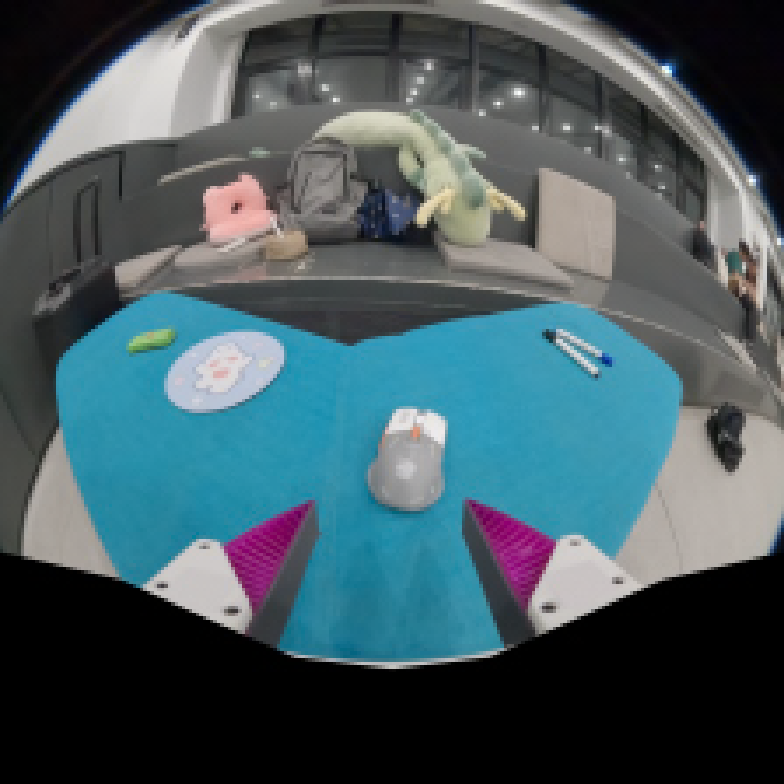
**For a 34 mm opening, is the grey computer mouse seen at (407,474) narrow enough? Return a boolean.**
false

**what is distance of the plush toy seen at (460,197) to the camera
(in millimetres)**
830

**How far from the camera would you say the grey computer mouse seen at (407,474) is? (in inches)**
10.3

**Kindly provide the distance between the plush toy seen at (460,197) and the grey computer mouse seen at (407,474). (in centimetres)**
92.2

